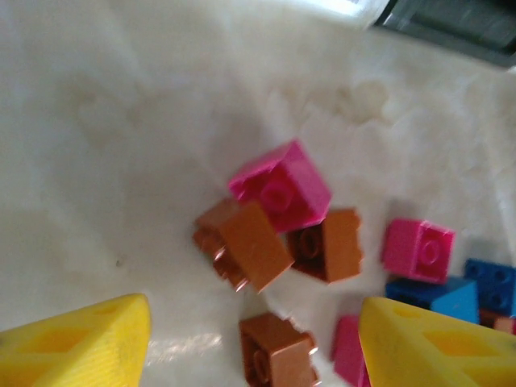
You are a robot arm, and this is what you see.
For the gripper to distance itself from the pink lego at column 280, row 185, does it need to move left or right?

left

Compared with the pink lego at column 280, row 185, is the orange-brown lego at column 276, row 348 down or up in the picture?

down

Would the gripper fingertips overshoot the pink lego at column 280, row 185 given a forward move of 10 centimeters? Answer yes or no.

yes

